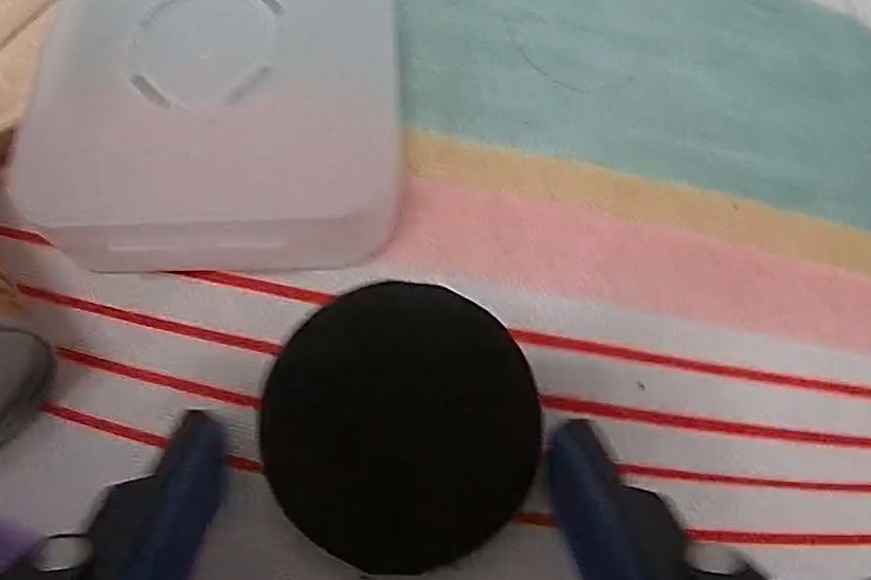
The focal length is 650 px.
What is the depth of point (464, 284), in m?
0.136
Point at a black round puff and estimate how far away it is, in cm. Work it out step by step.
Position in the image: (399, 424)
Edge pixels: (298, 530), (503, 325)
Apparent span = √((503 - 298)² + (530 - 325)²) = 290 px
Physical span ≈ 5.4 cm
Distance = focal length · physical span / apparent span = 650 · 5.4 / 290 = 12.1 cm
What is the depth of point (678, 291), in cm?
13.6
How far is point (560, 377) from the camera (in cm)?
12.9
